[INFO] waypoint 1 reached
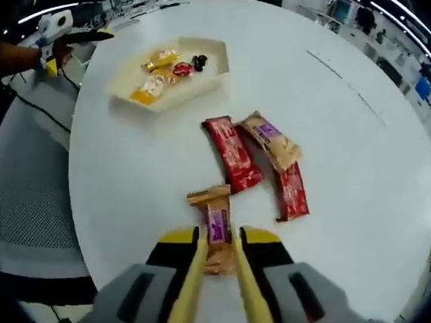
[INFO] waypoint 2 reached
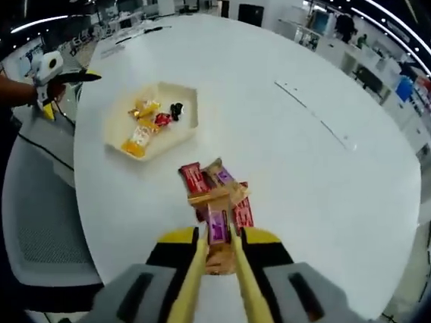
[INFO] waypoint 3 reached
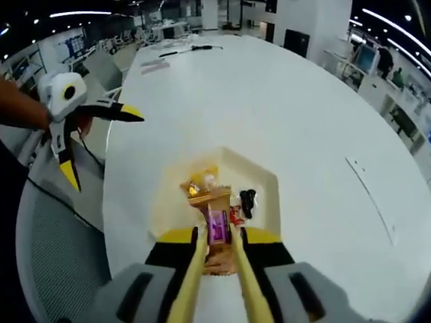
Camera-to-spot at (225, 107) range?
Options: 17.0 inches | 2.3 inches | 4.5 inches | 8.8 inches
17.0 inches
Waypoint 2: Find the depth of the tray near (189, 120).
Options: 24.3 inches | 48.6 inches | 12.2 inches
12.2 inches
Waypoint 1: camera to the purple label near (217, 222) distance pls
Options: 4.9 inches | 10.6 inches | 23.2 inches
4.9 inches
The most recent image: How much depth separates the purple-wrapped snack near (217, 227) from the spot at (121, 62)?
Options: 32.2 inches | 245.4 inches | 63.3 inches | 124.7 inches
124.7 inches
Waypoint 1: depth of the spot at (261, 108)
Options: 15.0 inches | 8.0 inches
8.0 inches
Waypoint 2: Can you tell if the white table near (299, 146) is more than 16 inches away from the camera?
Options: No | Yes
No
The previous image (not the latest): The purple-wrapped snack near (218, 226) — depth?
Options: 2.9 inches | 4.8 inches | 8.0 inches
4.8 inches
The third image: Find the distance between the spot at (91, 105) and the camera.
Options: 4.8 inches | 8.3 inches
8.3 inches
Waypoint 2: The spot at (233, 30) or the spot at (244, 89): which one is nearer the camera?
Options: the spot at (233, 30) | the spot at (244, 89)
the spot at (244, 89)
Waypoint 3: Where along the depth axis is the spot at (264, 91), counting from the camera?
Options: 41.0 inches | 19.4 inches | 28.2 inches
19.4 inches
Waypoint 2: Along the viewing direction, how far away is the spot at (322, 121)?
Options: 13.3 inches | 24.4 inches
13.3 inches
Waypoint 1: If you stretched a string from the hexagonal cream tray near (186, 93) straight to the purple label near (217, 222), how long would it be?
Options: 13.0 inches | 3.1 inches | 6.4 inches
6.4 inches
